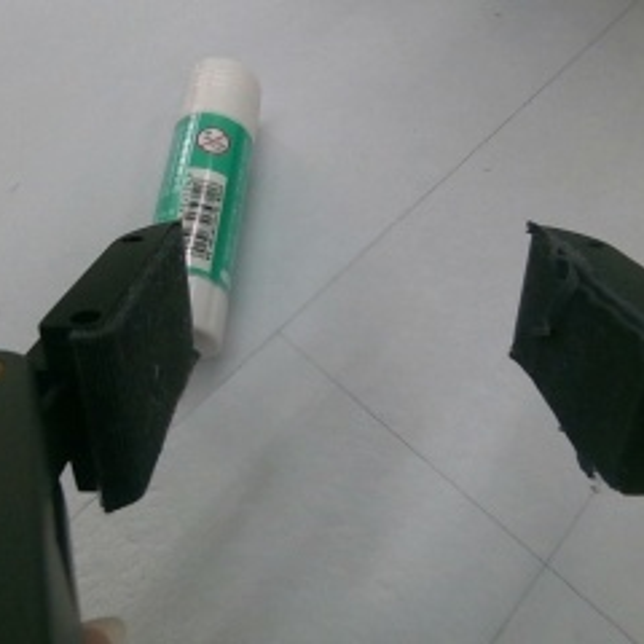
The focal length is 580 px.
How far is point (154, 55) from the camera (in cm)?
22.2
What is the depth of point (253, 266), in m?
0.179
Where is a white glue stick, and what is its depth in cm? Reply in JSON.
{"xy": [216, 130], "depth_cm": 17.2}
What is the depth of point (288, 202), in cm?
19.1
